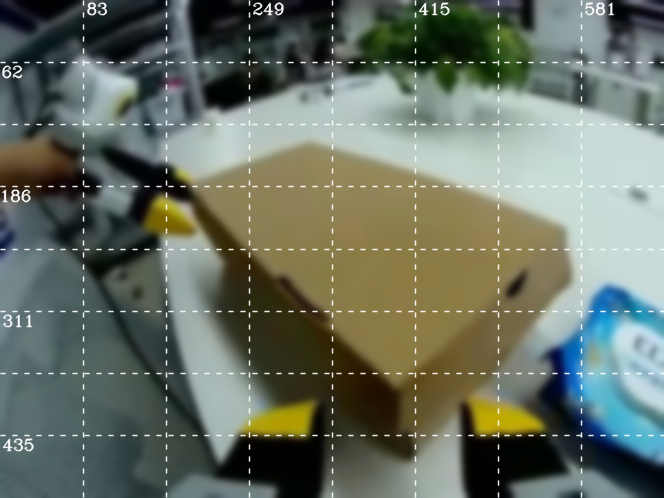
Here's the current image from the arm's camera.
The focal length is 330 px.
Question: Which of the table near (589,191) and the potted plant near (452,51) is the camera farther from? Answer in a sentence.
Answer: The potted plant is more distant.

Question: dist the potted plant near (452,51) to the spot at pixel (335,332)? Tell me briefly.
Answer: Roughly 63.3 cm in a straight line.

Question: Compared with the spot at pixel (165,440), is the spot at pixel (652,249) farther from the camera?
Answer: Yes.

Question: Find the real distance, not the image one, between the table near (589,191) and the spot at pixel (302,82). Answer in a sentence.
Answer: The distance is about 596.0 cm.

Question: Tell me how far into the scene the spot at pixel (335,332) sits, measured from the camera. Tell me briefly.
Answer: About 12.3 cm from the camera.

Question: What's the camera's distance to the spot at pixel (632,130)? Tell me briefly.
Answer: Close to 55.4 cm.

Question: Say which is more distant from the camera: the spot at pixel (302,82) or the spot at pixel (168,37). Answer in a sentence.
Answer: It would be the spot at pixel (302,82).

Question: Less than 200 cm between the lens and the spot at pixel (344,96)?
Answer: Yes.

